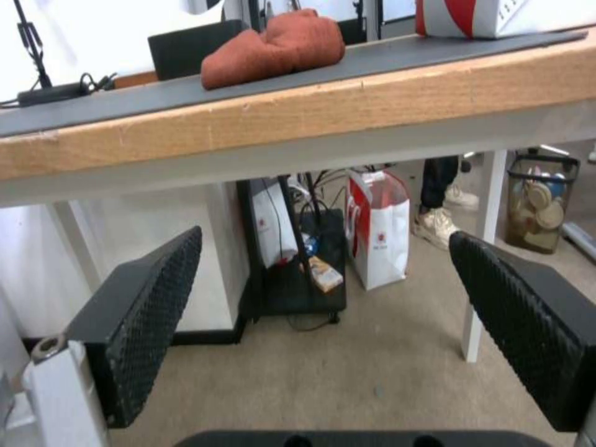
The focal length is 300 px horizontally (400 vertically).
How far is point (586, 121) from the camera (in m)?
0.224
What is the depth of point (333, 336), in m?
1.122
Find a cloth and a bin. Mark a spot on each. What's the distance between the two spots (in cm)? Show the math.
Cloth: at (439, 174), depth ≈ 148.2 cm
Bin: at (541, 179), depth ≈ 127.3 cm
Difference in the image plane ≈ 33.8 cm
Depth difference = 148.2 - 127.3 = 20.9 cm
Distance = sqrt(difference in the image plane^2 + depth difference^2) = sqrt(33.8^2 + 20.9^2) = 39.7 cm
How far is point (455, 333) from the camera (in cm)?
104.9
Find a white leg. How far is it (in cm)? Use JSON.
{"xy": [493, 169], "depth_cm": 75.9}
